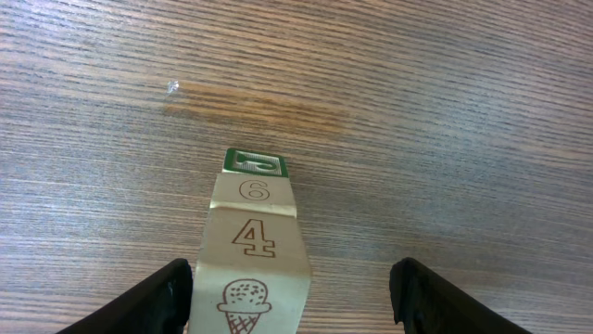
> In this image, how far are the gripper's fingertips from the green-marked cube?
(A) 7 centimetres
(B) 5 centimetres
(A) 7 centimetres
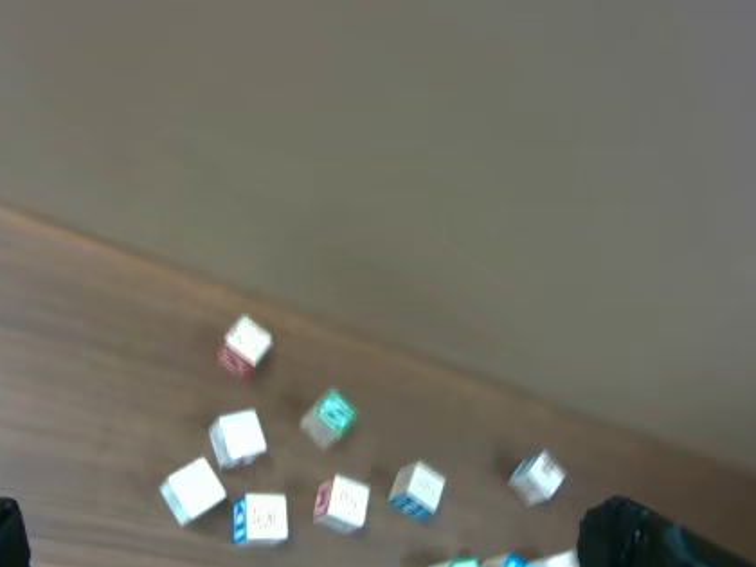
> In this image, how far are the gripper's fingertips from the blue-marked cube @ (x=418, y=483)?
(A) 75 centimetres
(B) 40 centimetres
(B) 40 centimetres
